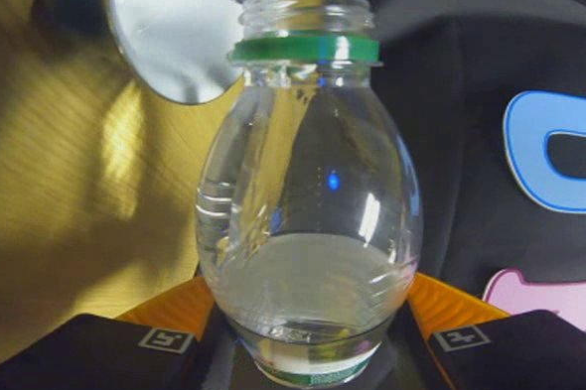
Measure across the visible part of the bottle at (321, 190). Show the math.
Physical size ≈ 6.2 cm
Opposite edges: (198, 190), (417, 190)
Size in the image = 417 − 198 = 219 px
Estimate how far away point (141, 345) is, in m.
0.063
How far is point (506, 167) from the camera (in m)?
0.486
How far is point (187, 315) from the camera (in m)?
0.090
